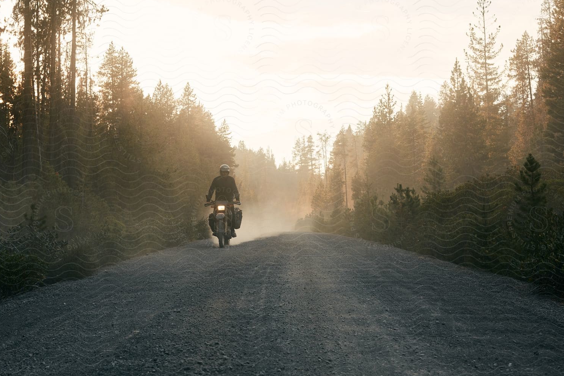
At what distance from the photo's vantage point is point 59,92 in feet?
82.5

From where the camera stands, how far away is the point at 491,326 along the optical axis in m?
4.74

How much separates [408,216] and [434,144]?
4378 cm

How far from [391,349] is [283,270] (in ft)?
15.2

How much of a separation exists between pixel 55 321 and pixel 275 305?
2.72m

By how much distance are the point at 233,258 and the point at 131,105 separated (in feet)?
111

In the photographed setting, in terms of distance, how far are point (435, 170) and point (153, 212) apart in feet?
81.0

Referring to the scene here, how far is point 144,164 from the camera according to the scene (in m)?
22.5

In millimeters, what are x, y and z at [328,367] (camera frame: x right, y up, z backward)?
(382, -1490, -3610)

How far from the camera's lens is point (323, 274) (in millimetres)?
8081

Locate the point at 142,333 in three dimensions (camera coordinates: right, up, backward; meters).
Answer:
(-1.48, -1.54, -4.51)

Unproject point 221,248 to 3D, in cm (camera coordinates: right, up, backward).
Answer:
(-183, -182, -1292)

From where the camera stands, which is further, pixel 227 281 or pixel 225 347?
pixel 227 281

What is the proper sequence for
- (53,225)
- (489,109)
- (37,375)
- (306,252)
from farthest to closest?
1. (489,109)
2. (53,225)
3. (306,252)
4. (37,375)

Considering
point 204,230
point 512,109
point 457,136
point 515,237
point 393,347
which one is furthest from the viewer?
point 512,109

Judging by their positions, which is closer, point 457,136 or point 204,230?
point 204,230

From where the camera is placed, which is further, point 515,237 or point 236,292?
point 515,237

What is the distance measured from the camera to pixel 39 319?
5.29 metres

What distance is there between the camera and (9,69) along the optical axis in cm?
2523

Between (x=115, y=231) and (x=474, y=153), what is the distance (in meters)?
35.2

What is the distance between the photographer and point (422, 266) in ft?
30.4

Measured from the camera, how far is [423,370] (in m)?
3.54

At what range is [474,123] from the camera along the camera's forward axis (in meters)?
40.2
